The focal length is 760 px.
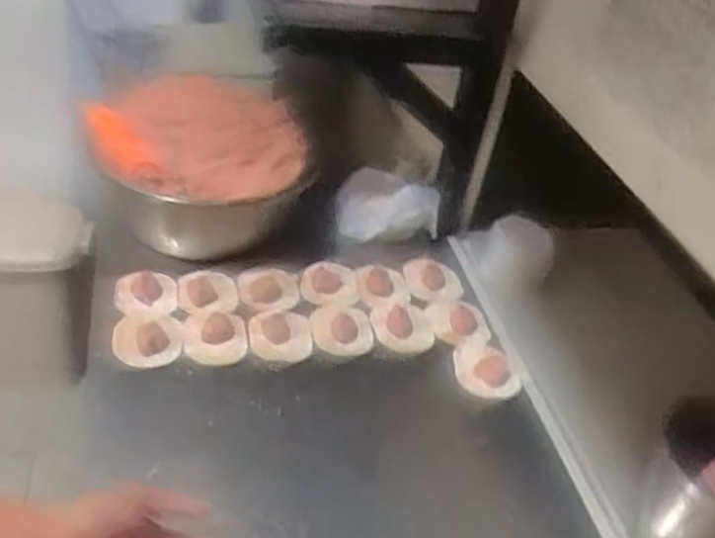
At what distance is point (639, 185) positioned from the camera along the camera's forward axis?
724mm

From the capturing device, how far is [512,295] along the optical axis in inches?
41.24

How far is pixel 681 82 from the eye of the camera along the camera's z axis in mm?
663

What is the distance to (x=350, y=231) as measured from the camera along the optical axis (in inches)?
41.18

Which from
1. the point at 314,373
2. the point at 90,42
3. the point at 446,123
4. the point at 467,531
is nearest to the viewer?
the point at 467,531

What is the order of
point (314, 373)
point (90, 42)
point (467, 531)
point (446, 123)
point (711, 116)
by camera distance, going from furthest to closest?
point (90, 42)
point (446, 123)
point (314, 373)
point (467, 531)
point (711, 116)

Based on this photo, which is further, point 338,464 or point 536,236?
point 536,236

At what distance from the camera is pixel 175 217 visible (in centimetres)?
91.1

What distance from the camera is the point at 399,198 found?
3.449 feet

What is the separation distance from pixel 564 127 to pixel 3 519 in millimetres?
692

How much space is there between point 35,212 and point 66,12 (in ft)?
1.299

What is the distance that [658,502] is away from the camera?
668mm

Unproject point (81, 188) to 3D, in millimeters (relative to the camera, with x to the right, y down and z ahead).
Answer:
(-570, -166, 1563)

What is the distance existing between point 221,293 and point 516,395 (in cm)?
36.9

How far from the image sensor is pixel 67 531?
480 mm

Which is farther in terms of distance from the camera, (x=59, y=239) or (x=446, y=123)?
(x=59, y=239)

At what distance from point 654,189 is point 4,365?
143.6cm

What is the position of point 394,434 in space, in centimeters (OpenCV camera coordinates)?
(3.9, 17.5, 79.8)

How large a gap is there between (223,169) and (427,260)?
0.302 meters

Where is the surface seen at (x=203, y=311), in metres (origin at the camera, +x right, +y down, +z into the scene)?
(-0.182, 0.050, 0.896)

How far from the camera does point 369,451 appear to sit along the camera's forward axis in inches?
30.77

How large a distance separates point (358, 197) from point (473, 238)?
174 millimetres
